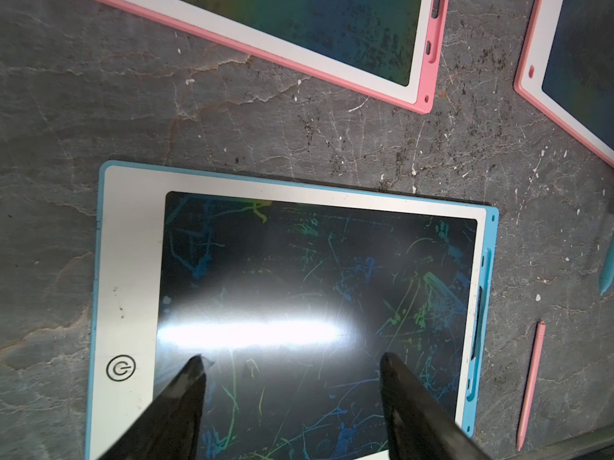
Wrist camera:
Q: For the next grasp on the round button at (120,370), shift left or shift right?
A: Left.
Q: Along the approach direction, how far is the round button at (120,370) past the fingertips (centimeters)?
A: 3.2cm.
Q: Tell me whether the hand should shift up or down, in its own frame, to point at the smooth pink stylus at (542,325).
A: Down.
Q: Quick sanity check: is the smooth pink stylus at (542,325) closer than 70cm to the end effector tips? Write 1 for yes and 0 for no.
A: 1
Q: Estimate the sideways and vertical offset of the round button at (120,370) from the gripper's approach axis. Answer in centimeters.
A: Left 8.8cm and down 4.0cm.
